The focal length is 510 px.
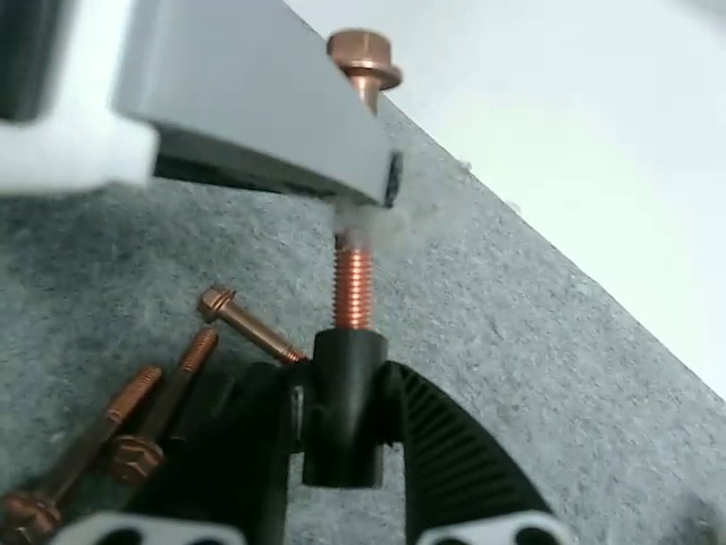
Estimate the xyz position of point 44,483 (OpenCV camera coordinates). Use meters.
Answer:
(-0.104, 0.066, 0.160)

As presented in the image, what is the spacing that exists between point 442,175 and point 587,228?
0.136 m

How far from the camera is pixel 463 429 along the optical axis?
0.099 metres

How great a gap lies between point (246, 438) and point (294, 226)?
0.236m

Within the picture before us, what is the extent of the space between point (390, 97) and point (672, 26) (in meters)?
0.260

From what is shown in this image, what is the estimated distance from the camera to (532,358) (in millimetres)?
338

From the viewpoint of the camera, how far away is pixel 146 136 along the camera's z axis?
5.3cm

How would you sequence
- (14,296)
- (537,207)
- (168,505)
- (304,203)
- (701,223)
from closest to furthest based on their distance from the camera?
(168,505) < (14,296) < (304,203) < (701,223) < (537,207)

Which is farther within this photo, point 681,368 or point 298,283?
point 681,368

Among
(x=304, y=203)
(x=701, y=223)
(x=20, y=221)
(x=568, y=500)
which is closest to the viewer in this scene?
(x=20, y=221)

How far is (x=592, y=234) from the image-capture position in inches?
17.86

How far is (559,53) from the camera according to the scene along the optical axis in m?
0.431

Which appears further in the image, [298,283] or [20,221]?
[298,283]

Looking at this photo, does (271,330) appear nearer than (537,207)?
Yes

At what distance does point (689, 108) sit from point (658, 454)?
0.829 ft

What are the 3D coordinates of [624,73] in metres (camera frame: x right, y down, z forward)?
(0.196, -0.158, 0.406)

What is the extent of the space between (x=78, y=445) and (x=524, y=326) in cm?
27.8

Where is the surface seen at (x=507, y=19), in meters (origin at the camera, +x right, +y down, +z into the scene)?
(0.115, -0.221, 0.449)

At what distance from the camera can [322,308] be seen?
0.914ft

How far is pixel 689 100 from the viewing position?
0.384 m

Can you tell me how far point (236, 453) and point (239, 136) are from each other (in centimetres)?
5.4

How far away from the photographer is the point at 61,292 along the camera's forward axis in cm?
21.5

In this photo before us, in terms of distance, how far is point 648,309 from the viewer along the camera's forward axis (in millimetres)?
441
